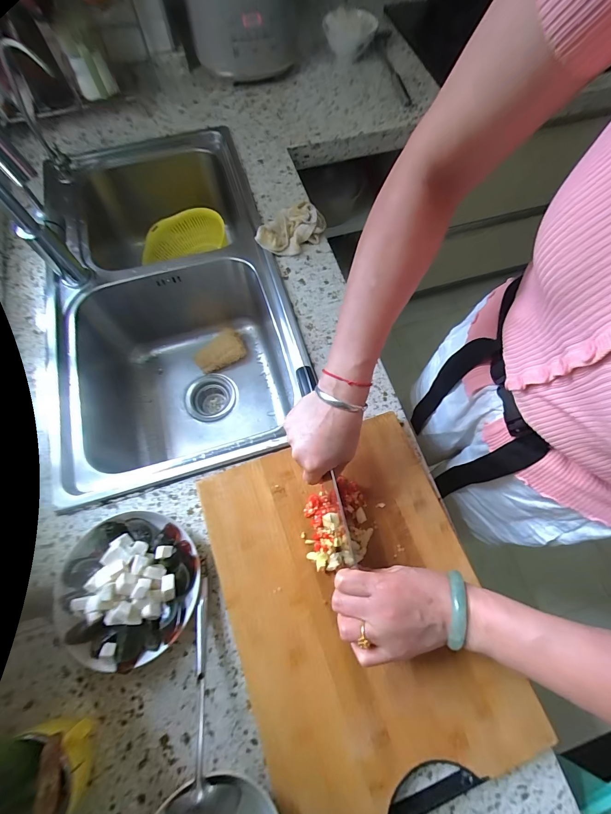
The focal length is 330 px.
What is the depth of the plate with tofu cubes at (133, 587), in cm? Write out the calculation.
Endpoints: (127, 512), (127, 672)
True span ≈ 19.2 cm
Apparent span = 672 - 512 = 160 px
Distance from the camera = focal length × true span / apparent span = 330 × 19.2 / 160 = 39.6 cm
